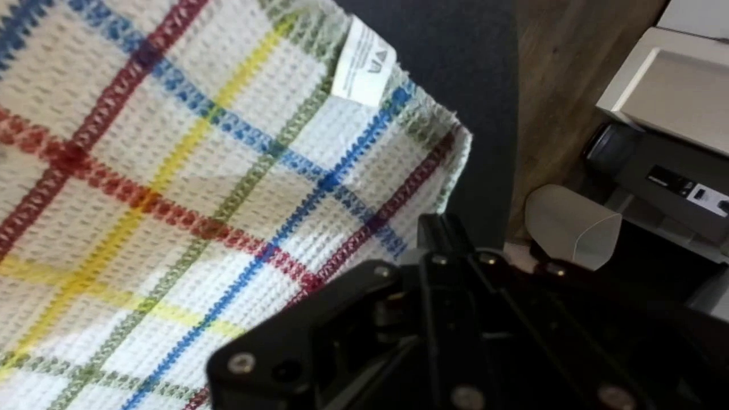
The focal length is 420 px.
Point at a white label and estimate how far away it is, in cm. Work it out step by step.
Pixel: (364, 63)
Edge pixels: (354, 101), (376, 34)
Apparent span = sqrt((376 - 354)^2 + (101 - 34)^2) = 71 px
Real span: about 2.8 cm
Depth = focal length * real span / apparent span = 420 * 2.8 / 71 = 16.6 cm
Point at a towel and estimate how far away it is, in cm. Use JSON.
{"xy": [188, 188], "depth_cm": 16.0}
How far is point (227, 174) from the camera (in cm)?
16.5
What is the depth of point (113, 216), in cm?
15.2
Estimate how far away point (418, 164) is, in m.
0.204
